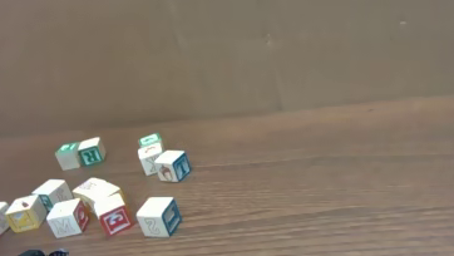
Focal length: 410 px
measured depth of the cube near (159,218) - 41.0 centimeters
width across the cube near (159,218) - 4.5 centimeters
